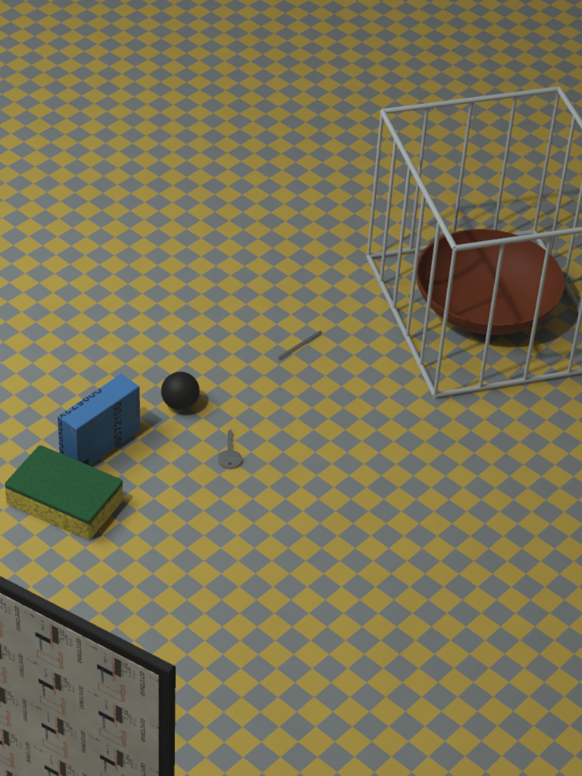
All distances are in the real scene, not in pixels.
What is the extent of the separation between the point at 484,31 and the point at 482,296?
57.8 centimetres

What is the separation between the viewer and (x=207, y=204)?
2.40 meters

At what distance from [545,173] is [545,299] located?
162mm

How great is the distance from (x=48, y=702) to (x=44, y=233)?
3.256ft

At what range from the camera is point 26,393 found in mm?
2139

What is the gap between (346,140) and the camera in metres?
2.51

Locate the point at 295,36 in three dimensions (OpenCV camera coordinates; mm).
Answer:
(7, -487, 2679)

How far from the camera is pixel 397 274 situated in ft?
7.30

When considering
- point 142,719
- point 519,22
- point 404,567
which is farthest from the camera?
point 519,22

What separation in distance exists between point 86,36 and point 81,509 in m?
0.91

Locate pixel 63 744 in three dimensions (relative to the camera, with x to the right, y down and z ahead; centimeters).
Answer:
(-17.4, 27.3, 147.7)

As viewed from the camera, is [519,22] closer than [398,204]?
No

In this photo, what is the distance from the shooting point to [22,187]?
94.71 inches

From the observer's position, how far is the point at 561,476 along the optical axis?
6.840 feet

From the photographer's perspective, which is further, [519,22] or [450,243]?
[519,22]

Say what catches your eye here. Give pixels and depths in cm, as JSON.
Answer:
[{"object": "key", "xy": [229, 455], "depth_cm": 207.9}]

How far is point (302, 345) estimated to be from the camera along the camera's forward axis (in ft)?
7.27

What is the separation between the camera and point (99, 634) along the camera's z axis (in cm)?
136.1
